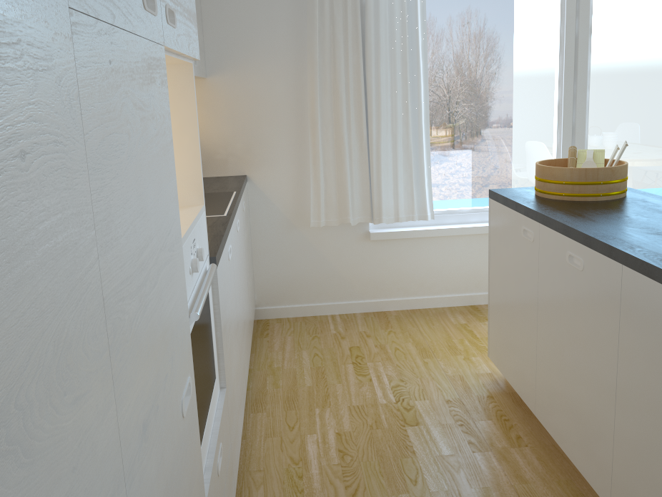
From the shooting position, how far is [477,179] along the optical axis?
4.15m

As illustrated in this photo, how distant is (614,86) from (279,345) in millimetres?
2702

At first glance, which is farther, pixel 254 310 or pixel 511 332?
pixel 254 310

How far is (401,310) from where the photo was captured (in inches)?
166

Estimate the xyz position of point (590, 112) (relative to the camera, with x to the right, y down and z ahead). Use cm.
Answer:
(169, -89, 410)

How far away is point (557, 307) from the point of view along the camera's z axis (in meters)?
2.34

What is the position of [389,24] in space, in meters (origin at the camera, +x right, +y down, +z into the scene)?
(0.35, -1.33, 3.71)

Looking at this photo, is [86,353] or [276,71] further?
[276,71]

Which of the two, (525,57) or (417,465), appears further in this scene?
(525,57)

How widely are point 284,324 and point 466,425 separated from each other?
1.57 meters

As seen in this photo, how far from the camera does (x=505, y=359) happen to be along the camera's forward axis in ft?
9.69

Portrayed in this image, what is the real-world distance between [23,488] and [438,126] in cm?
377

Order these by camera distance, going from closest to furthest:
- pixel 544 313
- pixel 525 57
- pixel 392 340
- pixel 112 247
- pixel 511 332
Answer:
1. pixel 112 247
2. pixel 544 313
3. pixel 511 332
4. pixel 392 340
5. pixel 525 57

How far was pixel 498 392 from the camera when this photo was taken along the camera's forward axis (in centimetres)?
306

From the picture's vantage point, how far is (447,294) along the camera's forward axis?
422 centimetres

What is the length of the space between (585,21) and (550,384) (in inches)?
100

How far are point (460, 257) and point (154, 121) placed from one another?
3.27m

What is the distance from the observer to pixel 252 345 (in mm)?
3744

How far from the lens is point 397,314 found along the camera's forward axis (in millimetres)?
4144

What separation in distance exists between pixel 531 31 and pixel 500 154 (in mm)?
791

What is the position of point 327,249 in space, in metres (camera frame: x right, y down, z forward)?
(-0.02, 0.01, 4.09)

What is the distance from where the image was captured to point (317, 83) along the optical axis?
3748mm

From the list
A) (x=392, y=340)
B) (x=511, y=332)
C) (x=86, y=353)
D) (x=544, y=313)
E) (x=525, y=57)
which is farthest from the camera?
(x=525, y=57)
